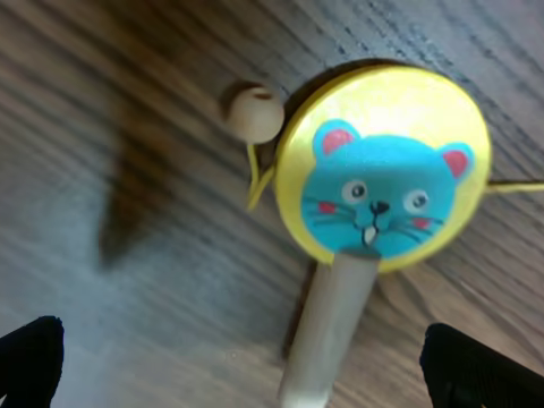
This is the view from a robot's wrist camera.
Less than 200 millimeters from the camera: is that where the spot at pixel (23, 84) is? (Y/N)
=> Y
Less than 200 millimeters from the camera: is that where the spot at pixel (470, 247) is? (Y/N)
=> Y
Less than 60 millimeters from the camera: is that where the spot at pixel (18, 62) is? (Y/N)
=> N
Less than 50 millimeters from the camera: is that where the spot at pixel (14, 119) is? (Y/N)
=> N
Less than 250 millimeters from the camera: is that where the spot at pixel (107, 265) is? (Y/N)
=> Y
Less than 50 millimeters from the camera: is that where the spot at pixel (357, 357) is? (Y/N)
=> N
